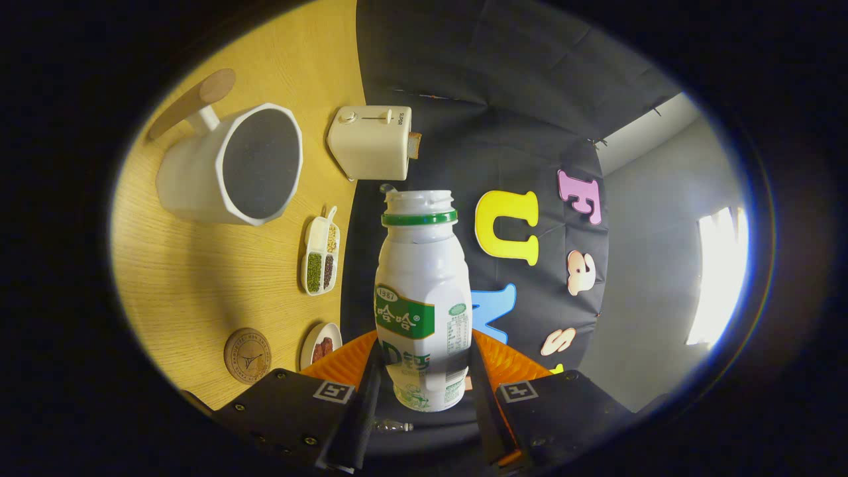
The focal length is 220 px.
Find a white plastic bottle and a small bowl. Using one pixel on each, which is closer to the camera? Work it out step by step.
White plastic bottle: at (422, 290), depth ≈ 9.9 cm
Small bowl: at (325, 330), depth ≈ 45.7 cm
Comparison: 9.9 < 45.7
Closer: white plastic bottle
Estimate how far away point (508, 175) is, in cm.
98.2
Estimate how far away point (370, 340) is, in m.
0.126
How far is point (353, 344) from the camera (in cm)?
11.9
